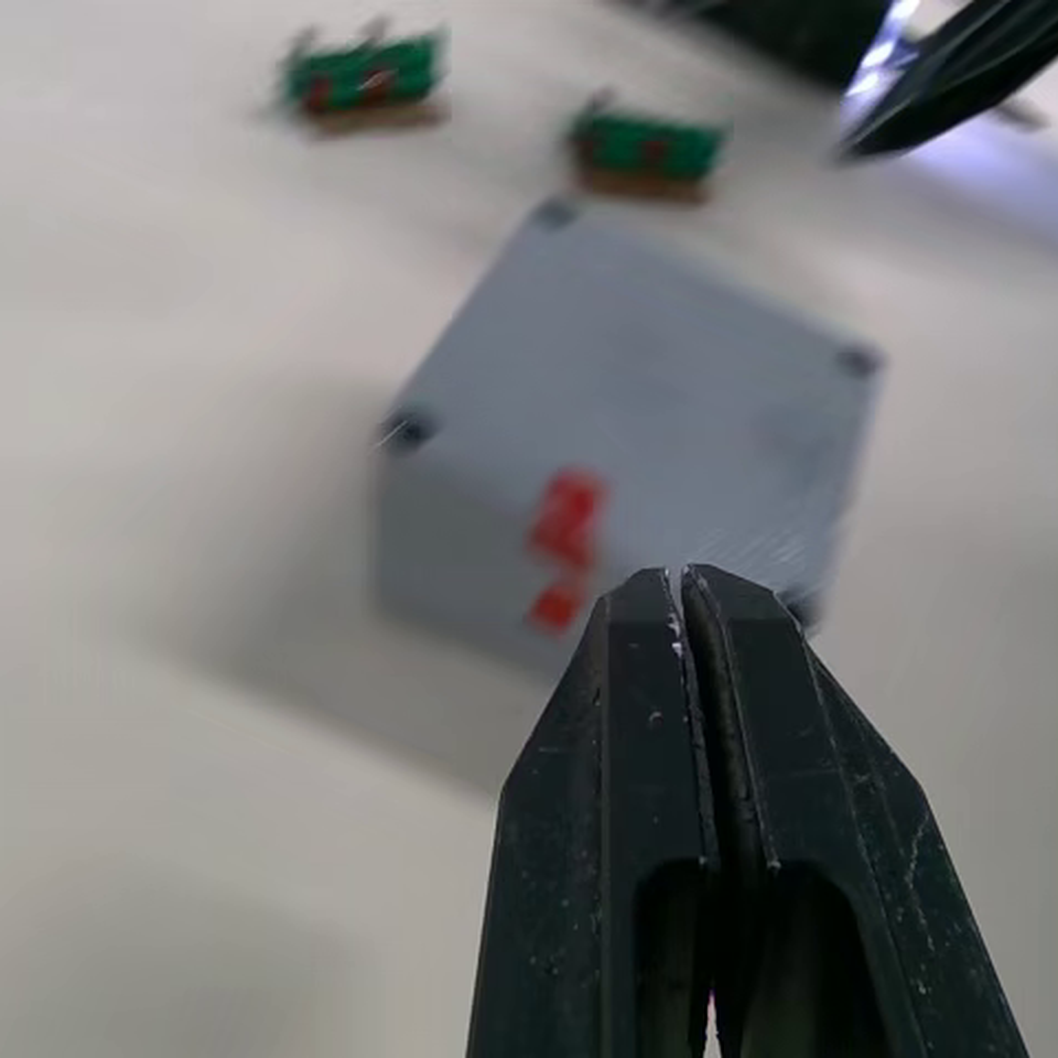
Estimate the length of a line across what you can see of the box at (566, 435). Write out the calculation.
Actual span ~ 7.2 cm
Edges: (415, 375), (836, 543)
Apparent span = sqrt((836 - 415)**2 + (543 - 375)**2) = 453 px
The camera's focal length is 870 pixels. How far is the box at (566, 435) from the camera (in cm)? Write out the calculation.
Distance = focal length * actual span / apparent span = 870 * 7.2 / 453 = 13.8 cm
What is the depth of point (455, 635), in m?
0.163
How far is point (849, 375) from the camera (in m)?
0.160
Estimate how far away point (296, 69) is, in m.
0.232
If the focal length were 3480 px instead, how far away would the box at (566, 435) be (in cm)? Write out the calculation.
Distance = focal length * actual span / apparent span = 3480 * 7.2 / 453 = 55.3 cm
